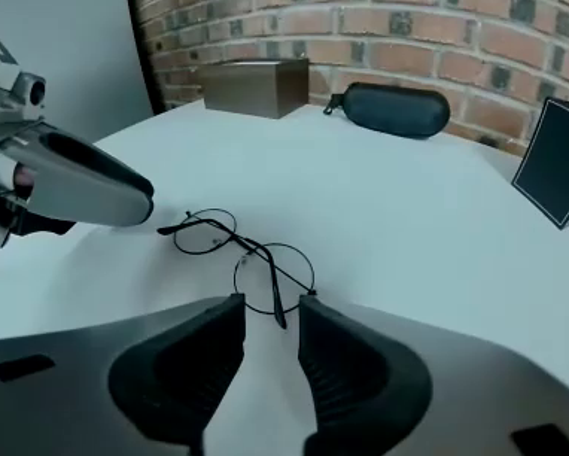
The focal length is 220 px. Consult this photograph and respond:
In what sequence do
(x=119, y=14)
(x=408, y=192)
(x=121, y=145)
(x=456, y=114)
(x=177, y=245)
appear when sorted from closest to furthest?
(x=177, y=245) → (x=408, y=192) → (x=456, y=114) → (x=121, y=145) → (x=119, y=14)

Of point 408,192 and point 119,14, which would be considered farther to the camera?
point 119,14

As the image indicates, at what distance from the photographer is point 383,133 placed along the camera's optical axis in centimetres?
31.7

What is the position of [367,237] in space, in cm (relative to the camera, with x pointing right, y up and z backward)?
(6.8, -0.9, -18.3)

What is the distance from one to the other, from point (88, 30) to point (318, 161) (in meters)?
0.743

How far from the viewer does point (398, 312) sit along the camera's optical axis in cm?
14.0

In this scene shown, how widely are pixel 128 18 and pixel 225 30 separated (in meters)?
0.374

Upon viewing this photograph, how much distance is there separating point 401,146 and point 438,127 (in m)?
0.062

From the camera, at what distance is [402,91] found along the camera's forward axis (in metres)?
0.270

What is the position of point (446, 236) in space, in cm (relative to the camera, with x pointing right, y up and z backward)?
(14.0, -1.2, -17.7)

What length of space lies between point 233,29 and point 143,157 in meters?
0.380

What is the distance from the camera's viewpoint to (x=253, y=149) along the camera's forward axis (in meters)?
0.293

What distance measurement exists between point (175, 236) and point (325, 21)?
43.3 centimetres

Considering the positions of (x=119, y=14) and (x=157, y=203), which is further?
(x=119, y=14)

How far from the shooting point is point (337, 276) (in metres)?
0.161

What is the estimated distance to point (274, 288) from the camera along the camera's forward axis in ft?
0.515

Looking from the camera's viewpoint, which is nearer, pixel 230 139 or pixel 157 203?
pixel 157 203

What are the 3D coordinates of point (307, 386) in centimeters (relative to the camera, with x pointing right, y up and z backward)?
(1.3, -8.7, -11.5)

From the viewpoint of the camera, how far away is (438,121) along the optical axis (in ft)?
0.844

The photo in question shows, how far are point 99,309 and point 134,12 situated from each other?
3.102ft

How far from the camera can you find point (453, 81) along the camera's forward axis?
0.272 metres

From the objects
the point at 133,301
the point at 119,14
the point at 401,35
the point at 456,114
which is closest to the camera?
the point at 133,301

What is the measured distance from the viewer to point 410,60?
0.286 m
